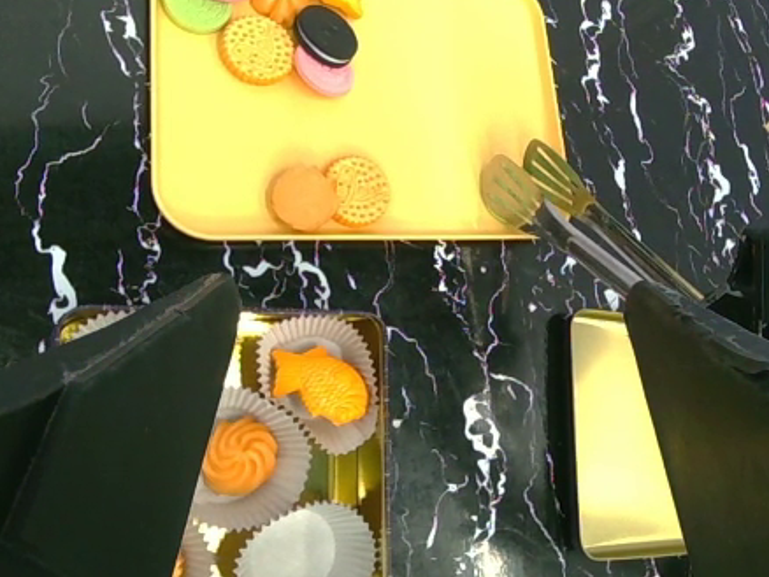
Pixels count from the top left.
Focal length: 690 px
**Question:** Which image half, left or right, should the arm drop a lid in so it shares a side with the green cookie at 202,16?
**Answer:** left

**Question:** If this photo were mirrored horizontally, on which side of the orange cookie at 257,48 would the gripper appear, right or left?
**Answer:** left

